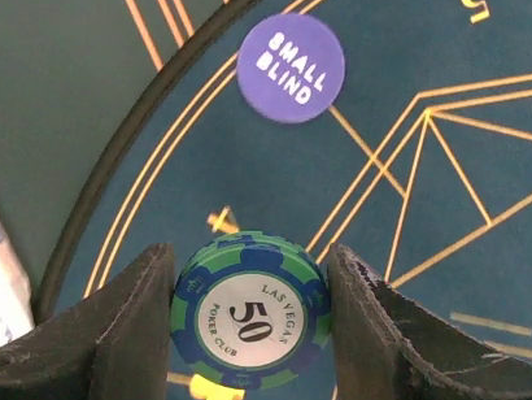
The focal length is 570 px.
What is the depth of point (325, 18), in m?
0.250
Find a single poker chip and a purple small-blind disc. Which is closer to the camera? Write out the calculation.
Single poker chip: pixel (252, 313), depth ≈ 9.6 cm
Purple small-blind disc: pixel (290, 66), depth ≈ 24.7 cm
Comparison: 9.6 < 24.7
Closer to the camera: single poker chip
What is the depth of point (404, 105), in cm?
25.4
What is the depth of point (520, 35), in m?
0.254
